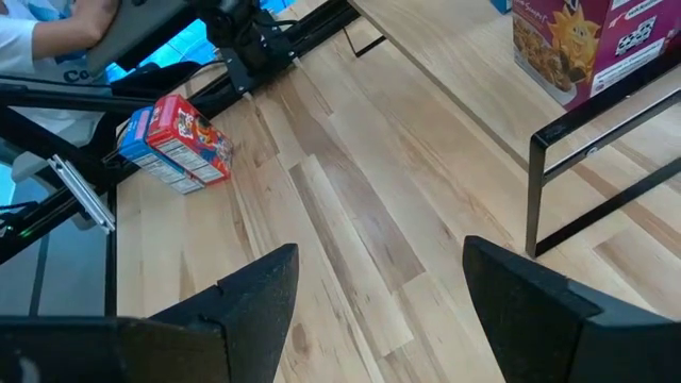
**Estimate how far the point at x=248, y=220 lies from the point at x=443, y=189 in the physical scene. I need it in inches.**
10.5

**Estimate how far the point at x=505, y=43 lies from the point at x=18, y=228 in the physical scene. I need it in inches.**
34.6

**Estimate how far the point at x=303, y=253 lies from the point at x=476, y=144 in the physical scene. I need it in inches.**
9.5

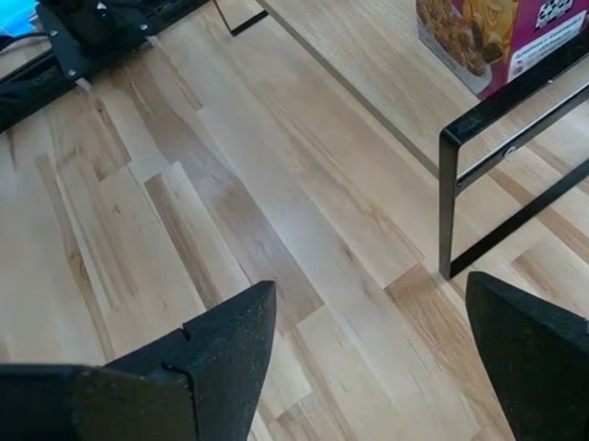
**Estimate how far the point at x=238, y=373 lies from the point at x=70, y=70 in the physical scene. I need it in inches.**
22.7

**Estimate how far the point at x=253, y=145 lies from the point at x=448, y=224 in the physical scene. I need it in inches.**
10.2

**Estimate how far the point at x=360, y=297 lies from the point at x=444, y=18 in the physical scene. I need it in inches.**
8.3

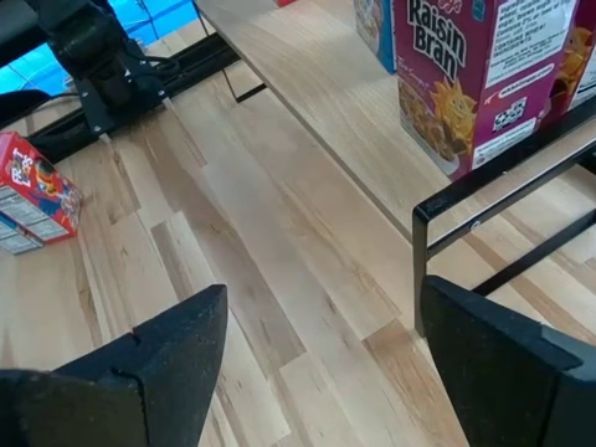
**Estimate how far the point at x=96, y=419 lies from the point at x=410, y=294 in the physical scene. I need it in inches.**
13.6

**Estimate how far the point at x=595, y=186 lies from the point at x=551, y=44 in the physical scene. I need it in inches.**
10.8

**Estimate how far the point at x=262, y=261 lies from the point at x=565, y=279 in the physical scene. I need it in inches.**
10.7

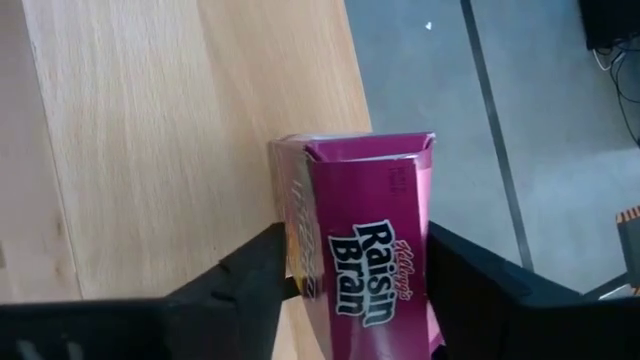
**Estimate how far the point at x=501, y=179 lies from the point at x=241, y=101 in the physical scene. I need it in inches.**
69.4

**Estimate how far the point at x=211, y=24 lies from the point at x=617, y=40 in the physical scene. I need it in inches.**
107.4

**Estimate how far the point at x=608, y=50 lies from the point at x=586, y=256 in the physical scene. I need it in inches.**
55.3

